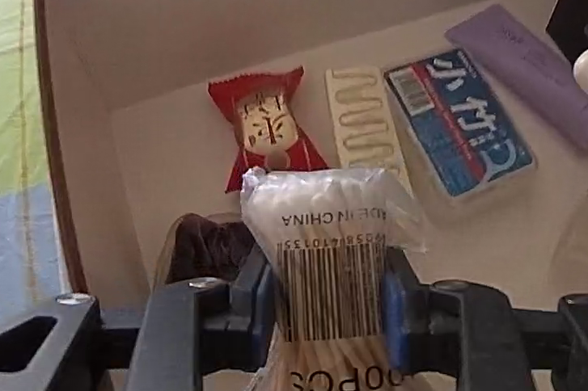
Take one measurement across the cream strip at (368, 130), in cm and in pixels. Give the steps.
Actual span ≈ 2.9 cm
Edges: (333, 140), (395, 124)
Apparent span = √((395 - 333)² + (140 - 124)²) = 64 px
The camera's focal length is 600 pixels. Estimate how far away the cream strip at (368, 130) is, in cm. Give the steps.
Distance from the camera = focal length · actual span / apparent span = 600 · 2.9 / 64 = 27.2 cm
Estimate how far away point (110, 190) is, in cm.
25.3
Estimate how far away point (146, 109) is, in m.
0.322
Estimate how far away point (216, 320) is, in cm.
10.3
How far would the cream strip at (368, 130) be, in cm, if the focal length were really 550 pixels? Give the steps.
Distance from the camera = focal length · actual span / apparent span = 550 · 2.9 / 64 = 24.9 cm
